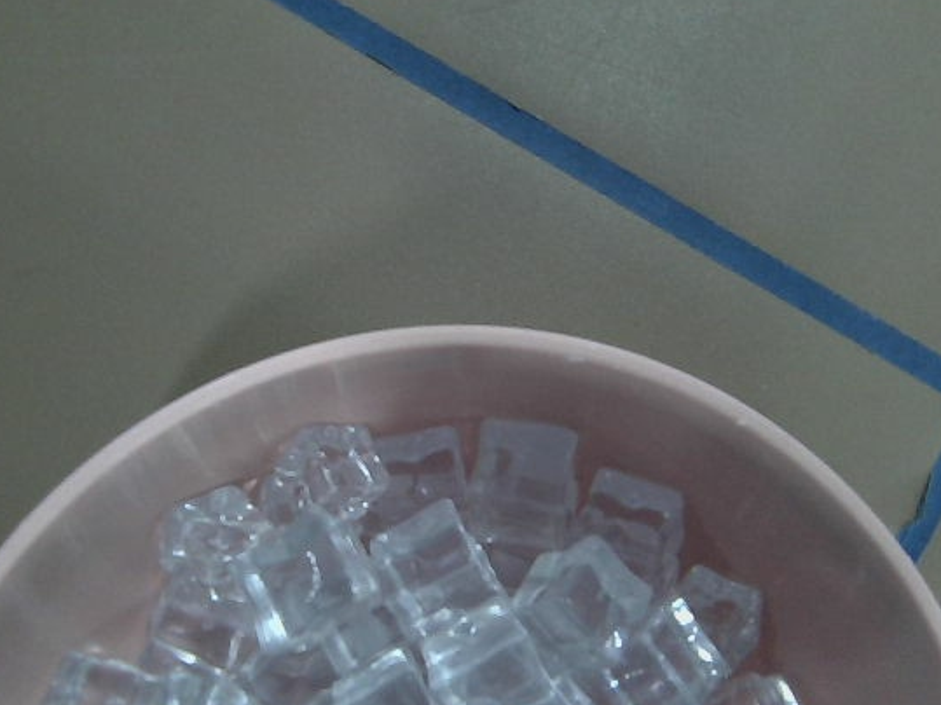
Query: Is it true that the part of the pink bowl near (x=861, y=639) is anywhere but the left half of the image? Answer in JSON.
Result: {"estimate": "yes"}
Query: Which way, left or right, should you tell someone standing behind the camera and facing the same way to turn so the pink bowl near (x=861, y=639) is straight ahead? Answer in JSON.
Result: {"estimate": "right"}
